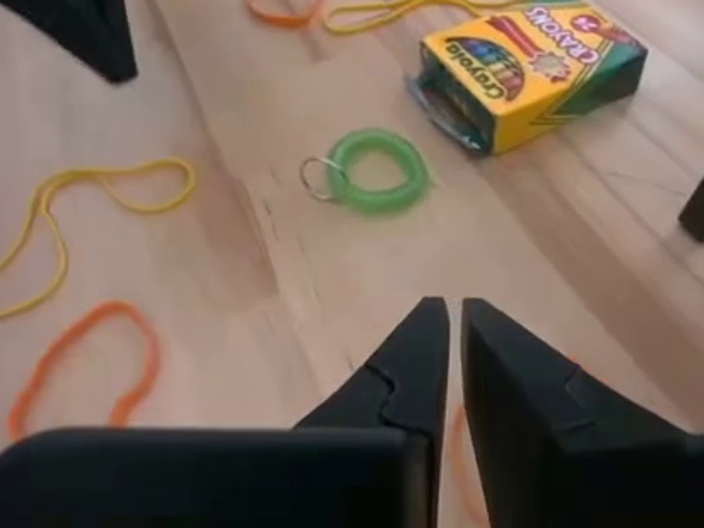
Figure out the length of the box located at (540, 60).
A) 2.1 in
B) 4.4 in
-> B) 4.4 in
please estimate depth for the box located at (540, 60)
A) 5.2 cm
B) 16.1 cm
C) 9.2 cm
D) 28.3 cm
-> D) 28.3 cm
